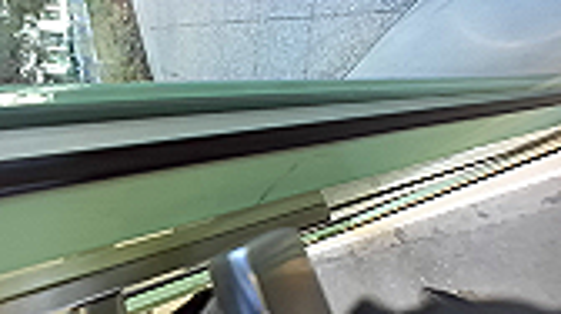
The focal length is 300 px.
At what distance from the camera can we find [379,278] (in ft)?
4.500

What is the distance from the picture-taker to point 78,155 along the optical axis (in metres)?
0.124

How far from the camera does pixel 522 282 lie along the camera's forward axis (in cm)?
89.7

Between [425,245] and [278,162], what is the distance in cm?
118.5

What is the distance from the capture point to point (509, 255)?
918 millimetres

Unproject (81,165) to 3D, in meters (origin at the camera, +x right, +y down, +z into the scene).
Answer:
(-0.080, 0.003, 0.123)

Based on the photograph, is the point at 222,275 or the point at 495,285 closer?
the point at 222,275

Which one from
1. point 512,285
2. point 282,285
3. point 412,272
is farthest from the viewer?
point 412,272

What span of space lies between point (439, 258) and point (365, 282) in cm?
44.3

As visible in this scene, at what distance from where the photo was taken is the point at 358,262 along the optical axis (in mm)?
1461

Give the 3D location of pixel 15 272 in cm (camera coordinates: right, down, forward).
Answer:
(-12.0, 5.2, 13.6)

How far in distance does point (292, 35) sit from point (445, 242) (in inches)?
42.29

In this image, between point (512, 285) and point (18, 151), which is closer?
point (18, 151)

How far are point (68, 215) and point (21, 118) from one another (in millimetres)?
46

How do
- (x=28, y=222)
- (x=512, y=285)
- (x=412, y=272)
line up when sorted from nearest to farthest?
1. (x=28, y=222)
2. (x=512, y=285)
3. (x=412, y=272)

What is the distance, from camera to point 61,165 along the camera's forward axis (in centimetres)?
11.9

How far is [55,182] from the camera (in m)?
0.118

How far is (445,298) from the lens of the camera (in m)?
0.089

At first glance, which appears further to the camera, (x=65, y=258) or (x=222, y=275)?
(x=65, y=258)

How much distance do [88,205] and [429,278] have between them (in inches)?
51.08

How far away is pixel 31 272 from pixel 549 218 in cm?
110.3

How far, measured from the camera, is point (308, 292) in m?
0.098

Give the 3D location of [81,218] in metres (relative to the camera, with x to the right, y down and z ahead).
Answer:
(-0.092, 0.029, 0.140)
